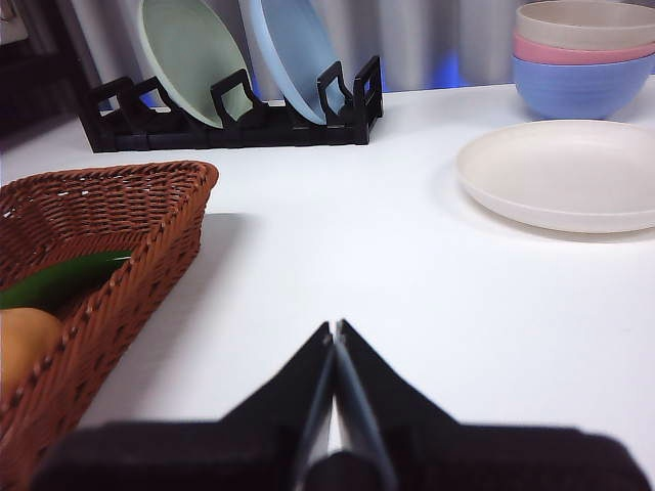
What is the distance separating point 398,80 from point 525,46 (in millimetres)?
269

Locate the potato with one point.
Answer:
(23,338)

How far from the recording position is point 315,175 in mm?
506

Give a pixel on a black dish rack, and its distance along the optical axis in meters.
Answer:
(256, 135), 0.601 meters

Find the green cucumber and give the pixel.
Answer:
(63, 278)

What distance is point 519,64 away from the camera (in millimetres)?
517

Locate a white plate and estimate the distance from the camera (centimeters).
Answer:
(562, 174), 41.8 centimeters

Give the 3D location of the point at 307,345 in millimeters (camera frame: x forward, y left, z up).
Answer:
(112, 7, -25)

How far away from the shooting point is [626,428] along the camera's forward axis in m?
0.211

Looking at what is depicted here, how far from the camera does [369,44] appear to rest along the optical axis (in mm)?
718

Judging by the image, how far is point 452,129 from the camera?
574 millimetres

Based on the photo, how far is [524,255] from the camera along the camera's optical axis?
1.090 feet

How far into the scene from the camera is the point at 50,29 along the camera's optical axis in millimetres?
805

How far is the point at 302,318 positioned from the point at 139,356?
4.11 inches

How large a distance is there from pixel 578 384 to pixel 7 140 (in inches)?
35.90

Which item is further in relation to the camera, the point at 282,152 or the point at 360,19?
the point at 360,19

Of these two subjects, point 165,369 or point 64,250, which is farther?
point 64,250

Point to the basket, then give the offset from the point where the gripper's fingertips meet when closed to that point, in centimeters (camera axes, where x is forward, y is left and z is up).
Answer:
(96,220), offset (29.0, 21.4, 5.1)

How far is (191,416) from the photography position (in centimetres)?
24.7

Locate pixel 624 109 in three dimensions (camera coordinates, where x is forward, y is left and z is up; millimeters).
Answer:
(542, -338, 157)

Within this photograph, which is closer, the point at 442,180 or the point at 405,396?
the point at 405,396

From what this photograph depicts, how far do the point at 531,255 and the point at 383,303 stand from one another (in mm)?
115
